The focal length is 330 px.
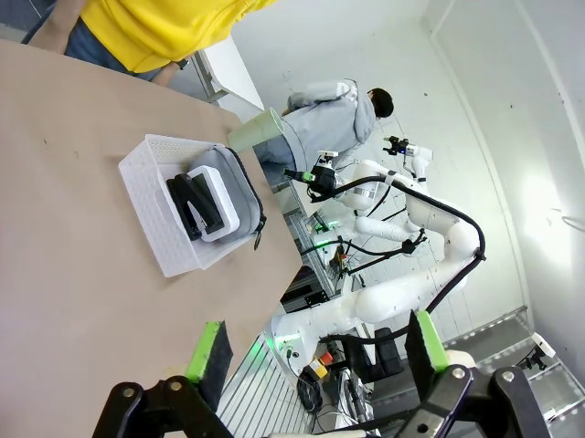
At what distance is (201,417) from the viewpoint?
0.085m

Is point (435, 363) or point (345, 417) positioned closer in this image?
point (435, 363)

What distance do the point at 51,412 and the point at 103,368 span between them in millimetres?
91

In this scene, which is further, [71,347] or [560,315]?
[560,315]

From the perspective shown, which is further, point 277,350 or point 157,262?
point 277,350

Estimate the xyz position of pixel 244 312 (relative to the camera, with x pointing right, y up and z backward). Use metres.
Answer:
(-0.098, -0.182, -0.660)

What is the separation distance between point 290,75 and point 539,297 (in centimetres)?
376.4

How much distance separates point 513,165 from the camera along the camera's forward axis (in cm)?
265.2

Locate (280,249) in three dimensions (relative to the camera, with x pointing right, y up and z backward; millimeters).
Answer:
(-37, -78, -1011)

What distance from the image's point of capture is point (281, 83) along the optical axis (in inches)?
135.45

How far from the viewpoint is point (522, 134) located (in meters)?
2.291

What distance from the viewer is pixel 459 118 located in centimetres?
306.6

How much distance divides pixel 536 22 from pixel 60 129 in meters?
2.509

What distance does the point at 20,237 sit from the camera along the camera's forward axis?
26.4 cm

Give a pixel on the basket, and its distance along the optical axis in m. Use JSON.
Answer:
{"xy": [161, 240], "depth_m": 0.465}

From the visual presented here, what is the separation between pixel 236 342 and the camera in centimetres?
58.4

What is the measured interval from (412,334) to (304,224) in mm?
2044

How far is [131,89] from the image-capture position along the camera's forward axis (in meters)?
0.562
